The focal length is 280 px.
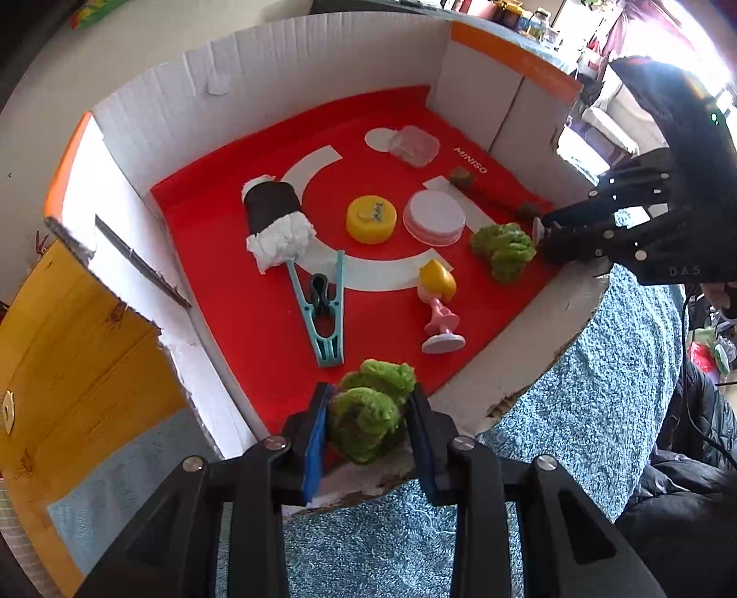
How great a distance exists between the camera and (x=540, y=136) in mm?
165

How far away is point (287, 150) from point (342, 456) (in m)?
0.211

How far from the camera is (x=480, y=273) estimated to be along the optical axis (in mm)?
167

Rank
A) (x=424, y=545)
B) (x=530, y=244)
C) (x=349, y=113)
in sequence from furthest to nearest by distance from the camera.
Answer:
(x=349, y=113), (x=530, y=244), (x=424, y=545)

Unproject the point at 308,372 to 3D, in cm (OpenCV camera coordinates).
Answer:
(-3.1, 2.6, 13.6)

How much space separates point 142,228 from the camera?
109mm

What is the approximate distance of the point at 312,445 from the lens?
0.080 metres

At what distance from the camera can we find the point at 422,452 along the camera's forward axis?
0.081m

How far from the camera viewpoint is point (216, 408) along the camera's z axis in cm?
10.5

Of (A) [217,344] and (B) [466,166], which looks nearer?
(A) [217,344]

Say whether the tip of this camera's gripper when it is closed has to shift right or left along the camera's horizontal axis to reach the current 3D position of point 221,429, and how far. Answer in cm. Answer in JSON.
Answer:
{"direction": "left", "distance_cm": 5.9}

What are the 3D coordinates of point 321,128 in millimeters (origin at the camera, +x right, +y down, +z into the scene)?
(-40, -157, 193)

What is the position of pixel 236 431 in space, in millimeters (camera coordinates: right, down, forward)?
(-59, 49, 108)

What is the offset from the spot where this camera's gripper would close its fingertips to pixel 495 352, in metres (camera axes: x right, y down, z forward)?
(0.066, -0.018, 0.009)

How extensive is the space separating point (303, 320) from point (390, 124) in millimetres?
194

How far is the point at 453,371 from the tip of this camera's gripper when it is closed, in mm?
45

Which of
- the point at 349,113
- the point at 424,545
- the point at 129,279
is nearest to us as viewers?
the point at 129,279

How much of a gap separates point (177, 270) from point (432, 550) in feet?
0.727

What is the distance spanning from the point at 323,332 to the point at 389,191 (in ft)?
0.370

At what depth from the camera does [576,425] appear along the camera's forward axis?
0.150m

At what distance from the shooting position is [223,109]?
133 millimetres

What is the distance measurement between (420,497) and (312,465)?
0.085m

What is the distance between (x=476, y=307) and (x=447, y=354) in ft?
0.117

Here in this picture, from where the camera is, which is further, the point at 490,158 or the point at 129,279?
the point at 490,158

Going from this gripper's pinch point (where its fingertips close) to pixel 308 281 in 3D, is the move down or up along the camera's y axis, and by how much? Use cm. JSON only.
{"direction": "up", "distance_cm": 5.5}

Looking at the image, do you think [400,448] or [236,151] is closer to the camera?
[400,448]

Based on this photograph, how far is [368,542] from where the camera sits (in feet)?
0.386
